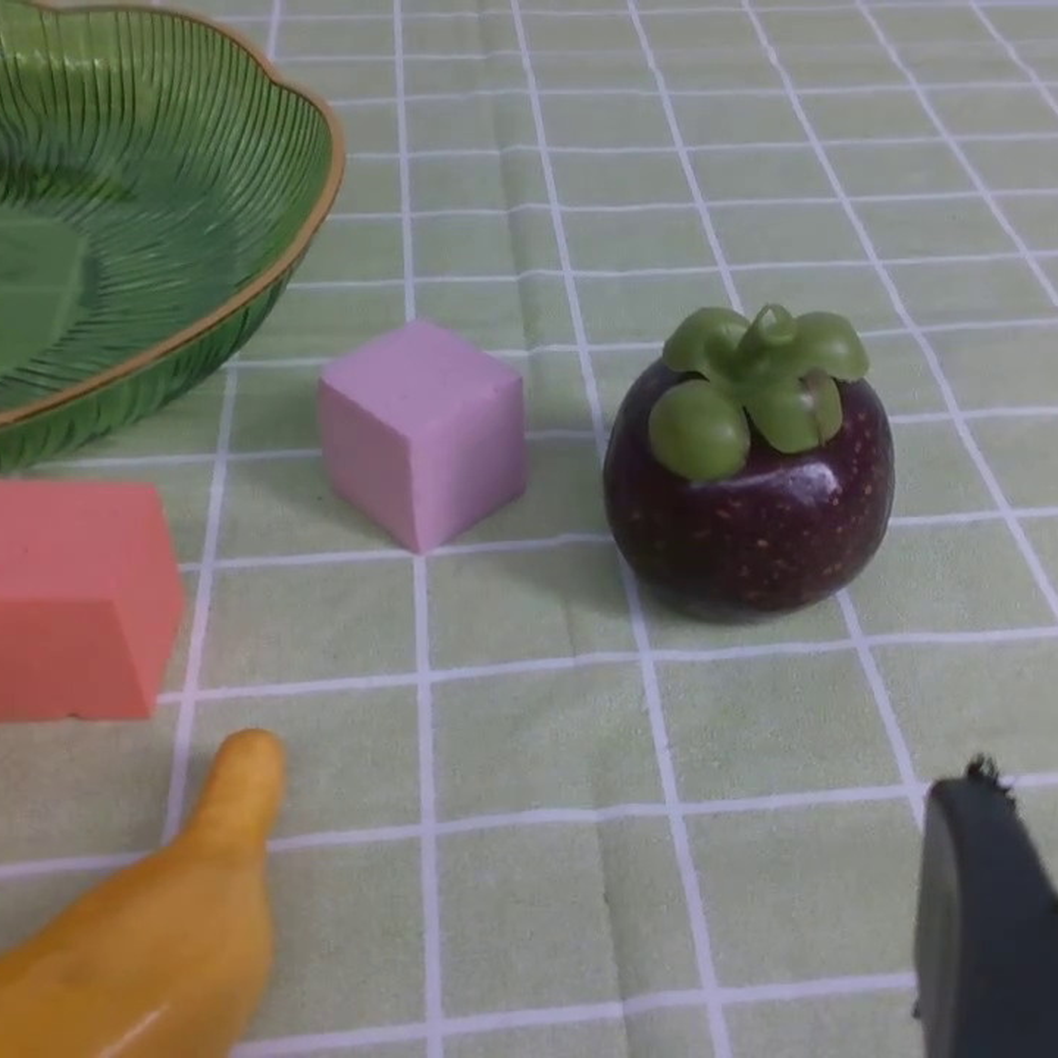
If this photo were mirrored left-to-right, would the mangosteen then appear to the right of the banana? No.
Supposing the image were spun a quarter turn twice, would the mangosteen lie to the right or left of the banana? Left.
